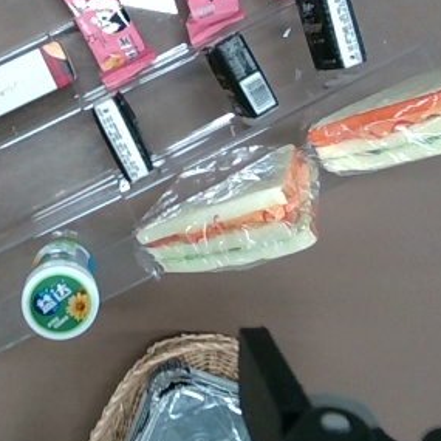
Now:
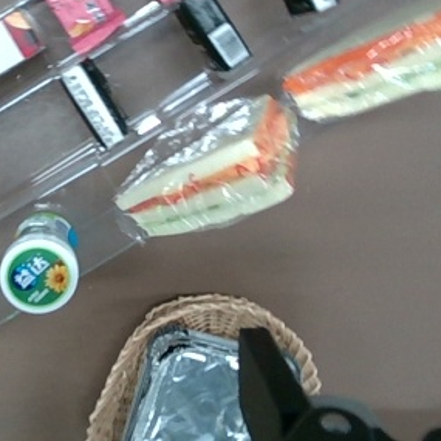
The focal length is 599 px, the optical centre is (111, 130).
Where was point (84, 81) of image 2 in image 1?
[115, 114]
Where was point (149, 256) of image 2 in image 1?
[159, 291]
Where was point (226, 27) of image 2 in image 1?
[256, 75]
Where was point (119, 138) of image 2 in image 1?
[144, 173]
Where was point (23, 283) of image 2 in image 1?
[45, 309]
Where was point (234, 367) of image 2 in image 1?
[231, 407]
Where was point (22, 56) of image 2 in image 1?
[55, 85]
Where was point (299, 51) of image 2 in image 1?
[323, 105]
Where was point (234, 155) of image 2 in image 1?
[261, 201]
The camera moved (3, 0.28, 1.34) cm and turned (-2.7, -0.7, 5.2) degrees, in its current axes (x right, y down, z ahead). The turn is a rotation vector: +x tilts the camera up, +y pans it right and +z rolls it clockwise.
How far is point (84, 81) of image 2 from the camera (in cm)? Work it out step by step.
Same point in image 1: (115, 114)
Lens distortion: small
With the camera's turn undone = (115, 114) rotated by (2.7, 0.7, -5.2) degrees = (120, 85)
Parallax in x = 120 - 84 = 36 px
Pixels from centre = 120 - 111 = 9 px
Depth = (focal length * move right - pixels from centre * move ahead) / parallax = (599 * 3 - 9 * 1.34) / 36 = (1797 - 12.06) / 36 = 1784.94 / 36 = 49.6 cm
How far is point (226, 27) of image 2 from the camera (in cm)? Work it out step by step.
Same point in image 1: (256, 75)
Lens distortion: small
With the camera's turn undone = (256, 75) rotated by (2.7, 0.7, -5.2) degrees = (258, 33)
Parallax in x = 258 - 226 = 32 px
Pixels from centre = 258 - 111 = 147 px
Depth = (focal length * move right - pixels from centre * move ahead) / parallax = (599 * 3 - 147 * 1.34) / 32 = (1797 - 196.98) / 32 = 1600.02 / 32 = 50.0 cm
